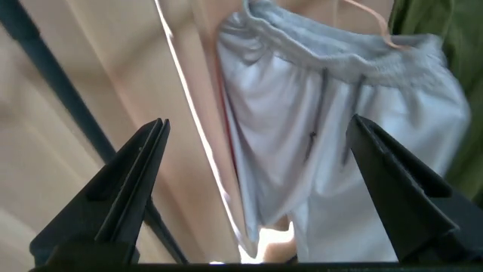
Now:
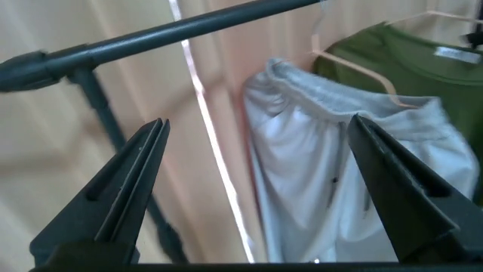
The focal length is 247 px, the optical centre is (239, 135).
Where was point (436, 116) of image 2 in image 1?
[432, 57]
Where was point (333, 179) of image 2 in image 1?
[312, 133]
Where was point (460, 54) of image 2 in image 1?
out of view
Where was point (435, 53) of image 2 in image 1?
out of view
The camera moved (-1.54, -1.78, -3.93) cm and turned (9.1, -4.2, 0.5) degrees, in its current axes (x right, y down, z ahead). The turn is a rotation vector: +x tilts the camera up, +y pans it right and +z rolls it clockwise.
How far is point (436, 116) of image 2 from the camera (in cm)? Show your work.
In image 1: (432, 57)
Lens distortion: small
With the camera's turn undone = (432, 57) rotated by (-9.1, 4.2, -0.5) degrees = (454, 93)
Disparity in y = 93 − 116 = -23 px
Pixels from centre = 93 − 135 = -42 px
Depth = (focal length × move down − pixels from centre × move ahead) ÷ disparity = (247 × (-1.78) − (-42) × (-3.93)) ÷ (-23) = (-439.66 − 165.06) ÷ (-23) = -604.72 ÷ (-23) = 26.3 cm
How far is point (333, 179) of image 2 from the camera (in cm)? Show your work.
In image 1: (312, 133)
Lens distortion: small
With the camera's turn undone = (312, 133) rotated by (-9.1, 4.2, -0.5) degrees = (333, 172)
Disparity in y = 172 − 179 = -7 px, too small to triangulate
Estimated depth ≈ 42.4 cm
